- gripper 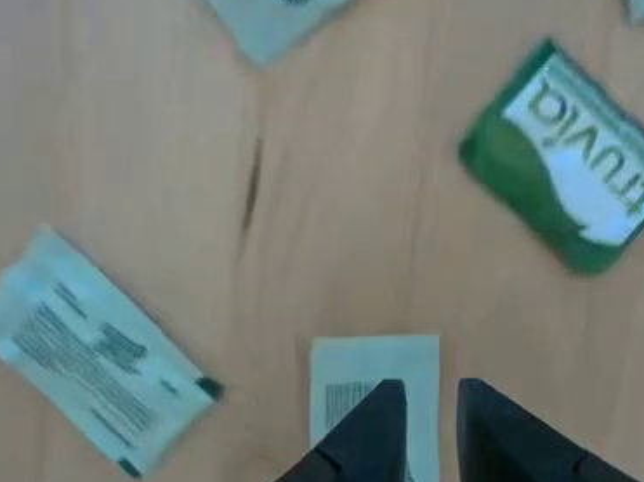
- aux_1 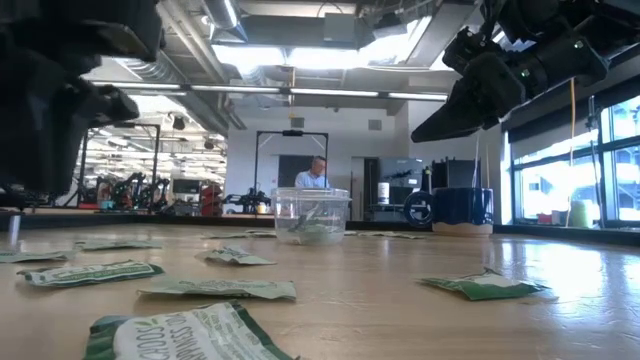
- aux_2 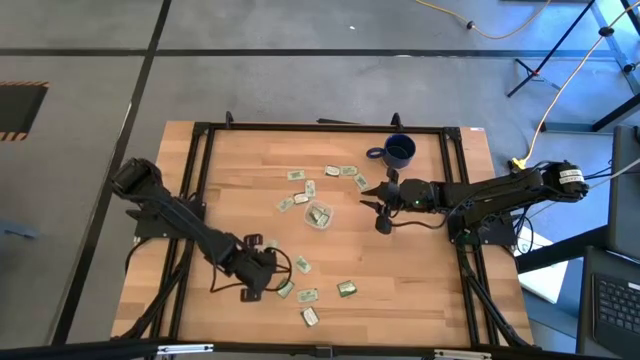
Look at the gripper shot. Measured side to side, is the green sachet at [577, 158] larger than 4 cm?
Yes
